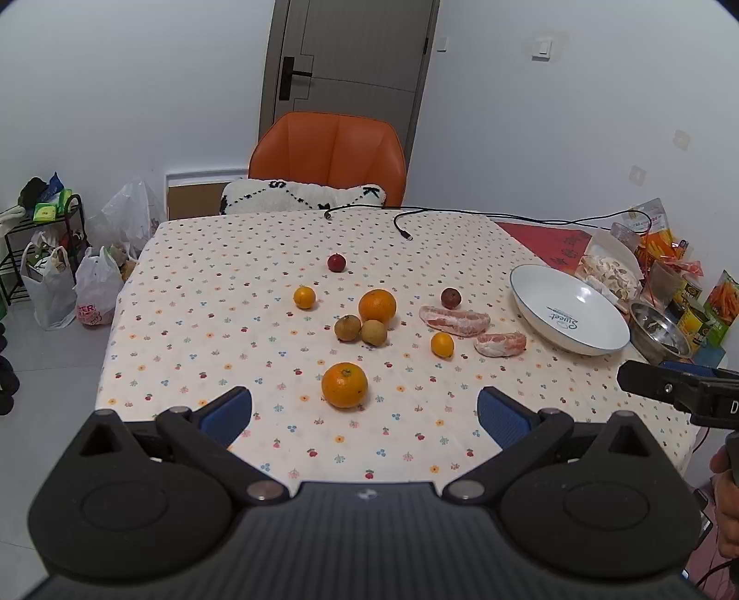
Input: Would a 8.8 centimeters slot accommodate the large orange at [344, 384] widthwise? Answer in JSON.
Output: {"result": true}
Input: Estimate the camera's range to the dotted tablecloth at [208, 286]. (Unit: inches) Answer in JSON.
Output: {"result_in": 15.6}
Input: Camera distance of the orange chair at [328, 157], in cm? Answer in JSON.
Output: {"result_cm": 101.2}
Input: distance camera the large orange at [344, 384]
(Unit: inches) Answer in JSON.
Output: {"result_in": 10.7}
